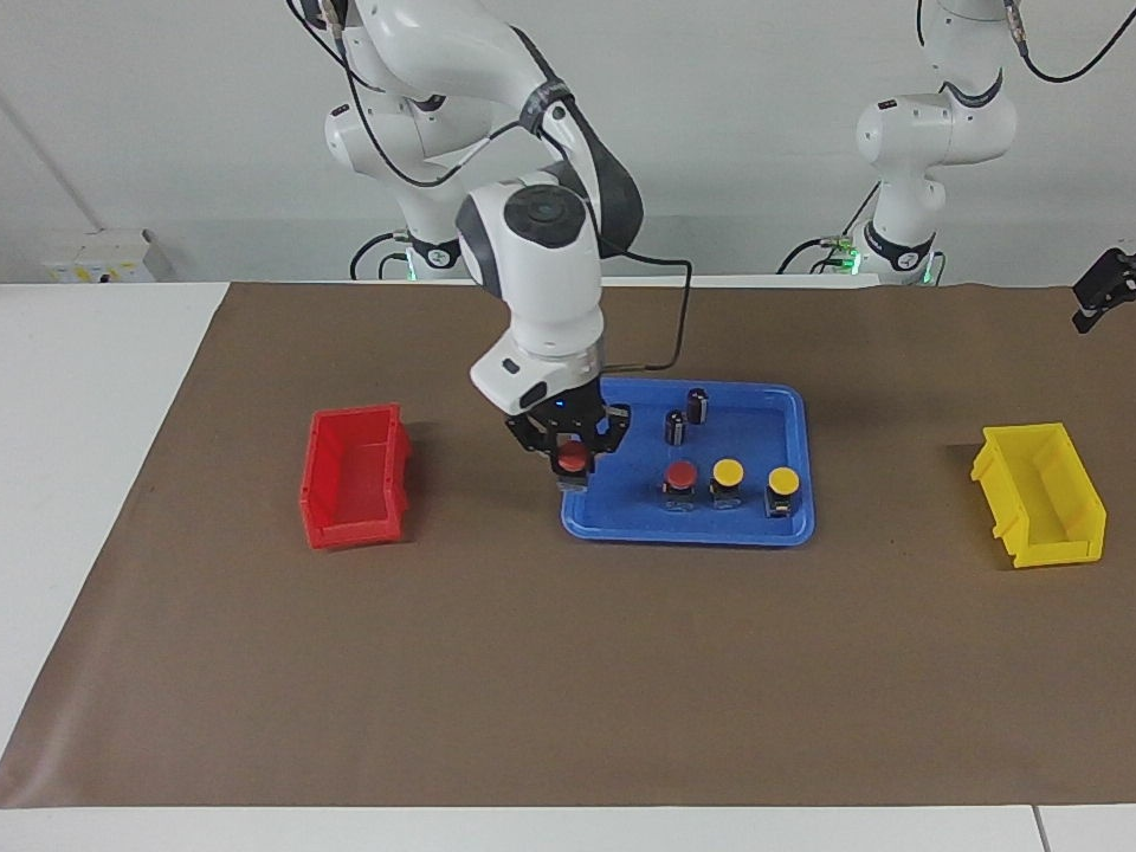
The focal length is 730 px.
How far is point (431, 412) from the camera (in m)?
1.08
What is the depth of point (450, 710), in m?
0.83
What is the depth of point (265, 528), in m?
0.96
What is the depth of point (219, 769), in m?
0.79
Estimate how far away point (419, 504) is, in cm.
98.7
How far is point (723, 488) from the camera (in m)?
0.97
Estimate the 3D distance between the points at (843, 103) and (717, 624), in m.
1.27
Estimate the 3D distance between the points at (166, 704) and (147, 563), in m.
0.20
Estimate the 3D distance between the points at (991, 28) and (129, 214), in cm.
198.0
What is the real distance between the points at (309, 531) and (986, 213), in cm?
179.0
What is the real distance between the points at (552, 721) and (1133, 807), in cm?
64.4
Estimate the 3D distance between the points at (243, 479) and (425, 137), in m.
0.57
